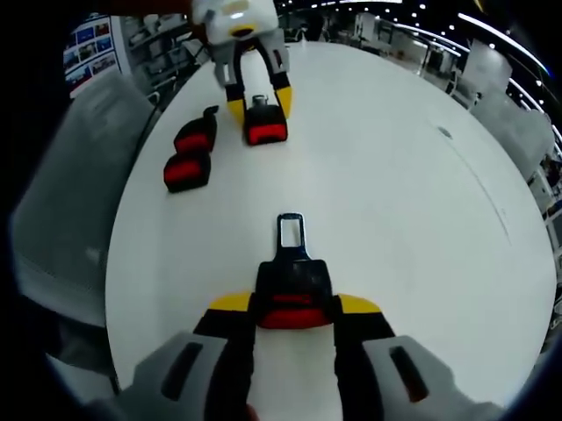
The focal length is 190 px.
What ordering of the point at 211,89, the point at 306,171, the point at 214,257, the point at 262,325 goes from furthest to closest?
the point at 211,89
the point at 306,171
the point at 214,257
the point at 262,325

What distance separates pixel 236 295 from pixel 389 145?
0.265 metres

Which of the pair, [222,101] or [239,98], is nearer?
[239,98]

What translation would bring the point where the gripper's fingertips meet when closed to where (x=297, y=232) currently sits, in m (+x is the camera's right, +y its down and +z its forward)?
(0.005, -0.046, 0.032)

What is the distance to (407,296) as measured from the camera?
0.124 m

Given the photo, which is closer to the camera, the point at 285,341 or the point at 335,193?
the point at 285,341

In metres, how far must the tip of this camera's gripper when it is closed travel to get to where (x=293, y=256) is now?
0.032

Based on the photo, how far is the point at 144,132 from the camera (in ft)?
0.831

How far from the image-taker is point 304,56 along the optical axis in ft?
1.889

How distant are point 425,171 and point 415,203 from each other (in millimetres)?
73

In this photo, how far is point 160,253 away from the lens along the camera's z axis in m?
0.147

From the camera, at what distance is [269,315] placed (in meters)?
0.102

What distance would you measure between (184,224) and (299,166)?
0.137m

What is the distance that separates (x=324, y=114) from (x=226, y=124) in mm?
156

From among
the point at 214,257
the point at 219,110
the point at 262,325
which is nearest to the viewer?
the point at 262,325

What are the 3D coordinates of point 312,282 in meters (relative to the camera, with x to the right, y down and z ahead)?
(0.016, 0.043, 0.111)

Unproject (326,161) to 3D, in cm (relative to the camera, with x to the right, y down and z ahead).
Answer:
(4.5, -6.1, 20.4)

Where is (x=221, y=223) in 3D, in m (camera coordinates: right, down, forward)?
(-0.060, 0.008, 0.165)

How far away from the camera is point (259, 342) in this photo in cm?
11.1

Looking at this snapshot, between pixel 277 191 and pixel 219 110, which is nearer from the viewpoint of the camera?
pixel 277 191

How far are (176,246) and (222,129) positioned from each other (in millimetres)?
187

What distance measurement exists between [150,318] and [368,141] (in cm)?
32.9

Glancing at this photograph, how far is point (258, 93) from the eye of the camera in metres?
0.322

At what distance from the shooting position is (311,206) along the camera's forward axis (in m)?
0.172

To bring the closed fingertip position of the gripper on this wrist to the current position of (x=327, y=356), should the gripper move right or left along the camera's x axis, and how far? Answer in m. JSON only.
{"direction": "right", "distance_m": 0.026}

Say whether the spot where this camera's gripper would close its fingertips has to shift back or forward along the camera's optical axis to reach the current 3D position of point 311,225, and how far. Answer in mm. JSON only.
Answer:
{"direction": "forward", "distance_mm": 37}

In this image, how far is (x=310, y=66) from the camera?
0.462 metres
